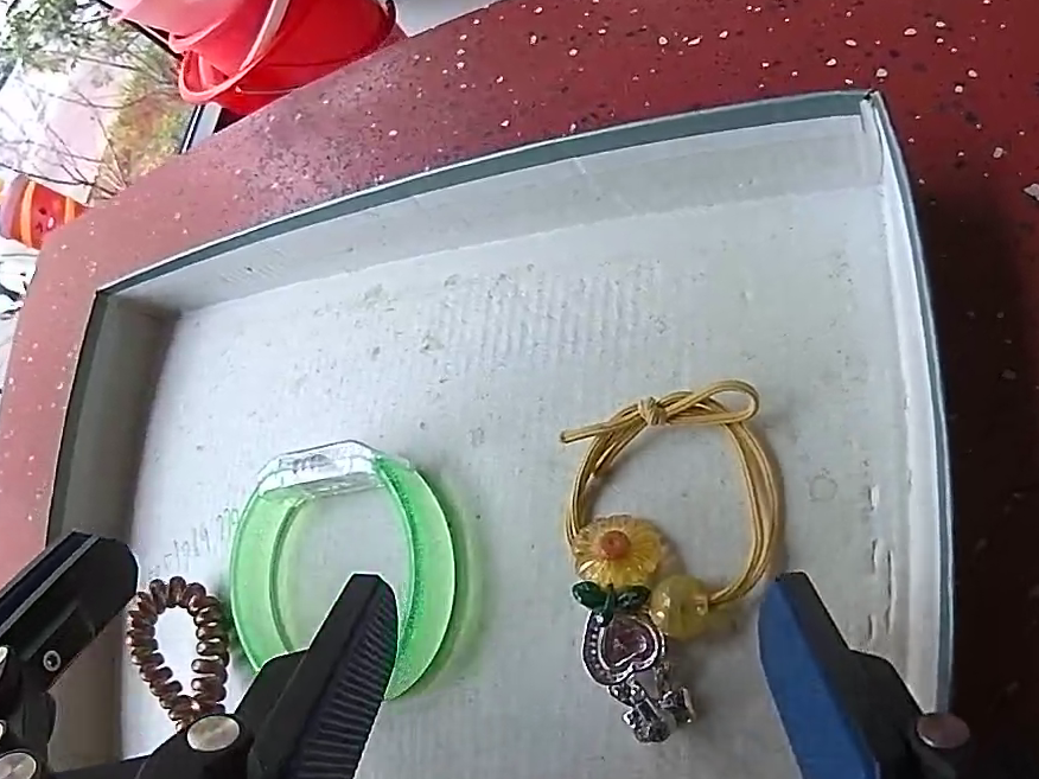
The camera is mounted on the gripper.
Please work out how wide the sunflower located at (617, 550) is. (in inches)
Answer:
Around 0.8 inches across.
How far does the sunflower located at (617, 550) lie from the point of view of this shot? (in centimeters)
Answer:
Roughly 15.4 centimeters from the viewpoint.
